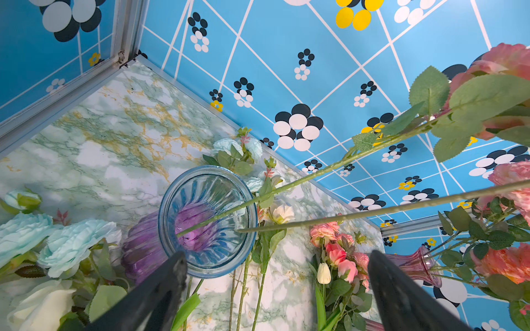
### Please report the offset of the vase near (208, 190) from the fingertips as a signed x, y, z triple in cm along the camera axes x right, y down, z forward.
(-7.6, -1.3, 12.0)

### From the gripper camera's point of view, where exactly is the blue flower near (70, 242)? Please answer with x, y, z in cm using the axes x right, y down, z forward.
(-24.2, 9.6, 22.0)

